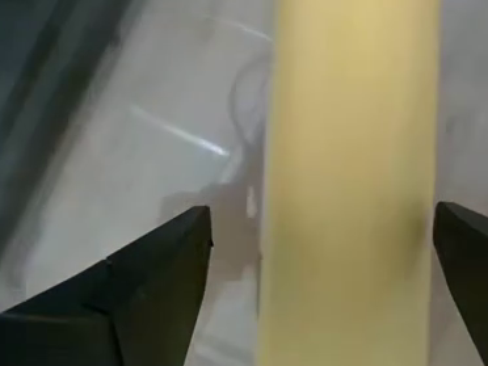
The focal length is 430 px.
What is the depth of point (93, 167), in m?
0.150
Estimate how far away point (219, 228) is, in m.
0.148
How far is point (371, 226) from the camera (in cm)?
11.7
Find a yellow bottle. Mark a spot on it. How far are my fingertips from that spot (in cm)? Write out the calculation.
Where the fingertips would meet: pixel (320, 217), depth ≈ 11.0 cm
Yellow bottle: pixel (350, 100), depth ≈ 11.8 cm
Ahead = object depth − fingertip depth = 11.8 − 11.0 = 0.8 cm
Right of the fingertips ≈ 0.9 cm
Down from the fingertips ≈ -3.1 cm
Distance = √(ahead² + right² + down²) = √(0.8² + 0.9² + (-3.1)²) = 3.3 cm
